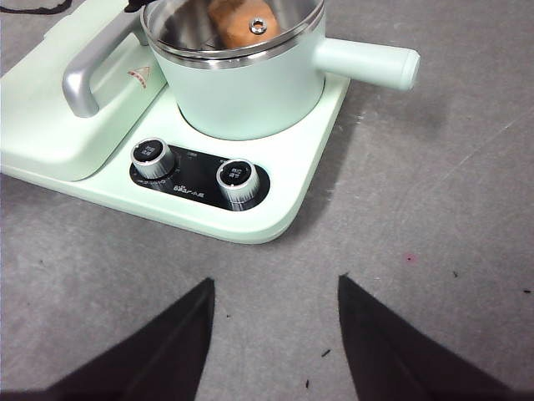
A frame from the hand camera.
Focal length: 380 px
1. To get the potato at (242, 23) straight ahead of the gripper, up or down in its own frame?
Move the gripper up.
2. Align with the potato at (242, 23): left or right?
Confirmed: left.
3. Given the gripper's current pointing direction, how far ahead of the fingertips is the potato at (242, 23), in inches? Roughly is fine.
10 in forward.
